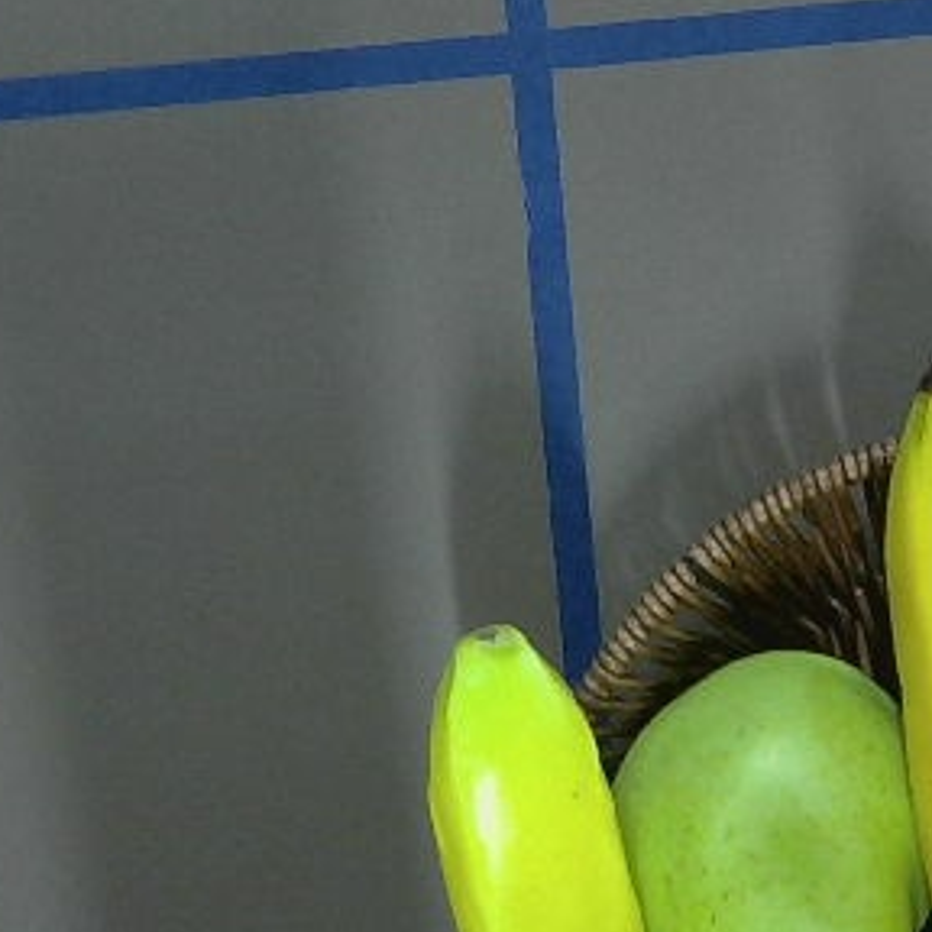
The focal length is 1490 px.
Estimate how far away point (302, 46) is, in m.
0.367
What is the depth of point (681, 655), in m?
0.339
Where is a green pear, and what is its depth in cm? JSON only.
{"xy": [771, 836], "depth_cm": 29.3}
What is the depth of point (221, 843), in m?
0.370
